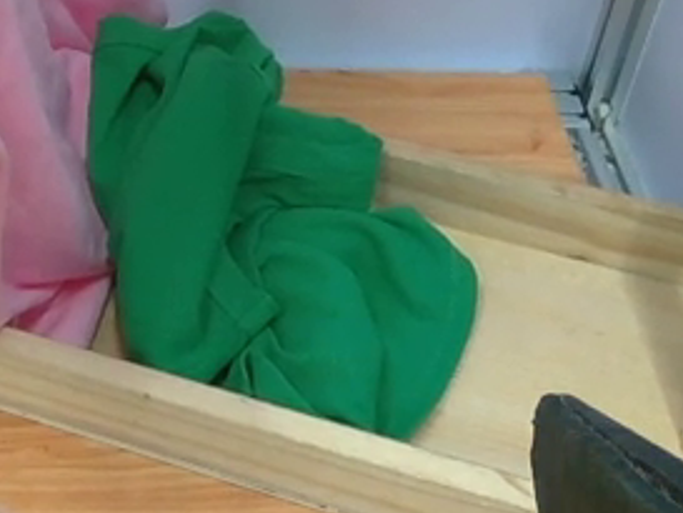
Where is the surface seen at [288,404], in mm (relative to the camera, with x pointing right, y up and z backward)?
(-26, -71, -466)

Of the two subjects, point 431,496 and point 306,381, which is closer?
point 431,496

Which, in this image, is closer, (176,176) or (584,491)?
(584,491)

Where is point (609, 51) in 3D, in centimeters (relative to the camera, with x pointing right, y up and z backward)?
(20.6, 15.8, -76.9)

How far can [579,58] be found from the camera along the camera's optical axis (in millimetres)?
793

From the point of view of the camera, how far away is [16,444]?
1.601 feet

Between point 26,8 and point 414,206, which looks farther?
point 414,206

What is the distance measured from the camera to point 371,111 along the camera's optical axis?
2.363 ft

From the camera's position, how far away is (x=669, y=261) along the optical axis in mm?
602

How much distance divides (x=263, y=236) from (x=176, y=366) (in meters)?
0.11

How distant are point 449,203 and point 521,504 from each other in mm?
239

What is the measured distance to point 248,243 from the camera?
54.6cm

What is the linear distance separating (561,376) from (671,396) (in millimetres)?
61

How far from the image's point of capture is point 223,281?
1.682 feet

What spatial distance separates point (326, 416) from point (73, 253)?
16.1 centimetres

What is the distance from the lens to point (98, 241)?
528 mm

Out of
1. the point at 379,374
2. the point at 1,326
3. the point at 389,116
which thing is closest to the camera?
the point at 1,326

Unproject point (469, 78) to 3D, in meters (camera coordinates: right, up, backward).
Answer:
(0.097, 0.136, -0.762)

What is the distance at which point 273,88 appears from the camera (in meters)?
0.67

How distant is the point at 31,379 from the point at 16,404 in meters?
0.03

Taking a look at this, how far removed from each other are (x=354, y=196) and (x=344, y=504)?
199 mm

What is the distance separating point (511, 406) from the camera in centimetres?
52.9

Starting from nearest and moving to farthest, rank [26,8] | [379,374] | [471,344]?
[26,8] < [379,374] < [471,344]
